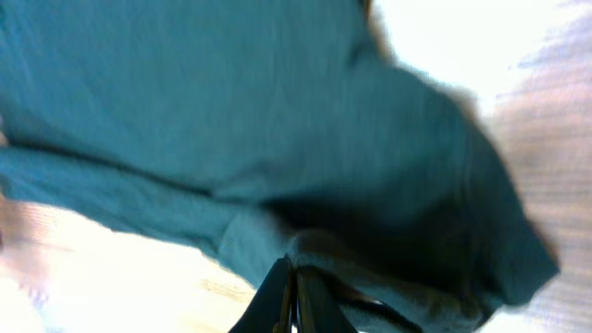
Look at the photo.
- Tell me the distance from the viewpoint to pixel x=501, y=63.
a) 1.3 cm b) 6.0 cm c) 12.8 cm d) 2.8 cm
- c
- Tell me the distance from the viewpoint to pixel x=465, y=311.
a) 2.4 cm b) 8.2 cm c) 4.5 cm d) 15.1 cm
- d
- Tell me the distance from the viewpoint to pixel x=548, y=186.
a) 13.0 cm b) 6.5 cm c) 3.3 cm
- a
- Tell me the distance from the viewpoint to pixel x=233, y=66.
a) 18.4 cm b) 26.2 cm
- a
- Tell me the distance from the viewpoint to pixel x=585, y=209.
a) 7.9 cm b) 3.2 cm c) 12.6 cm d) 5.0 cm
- c
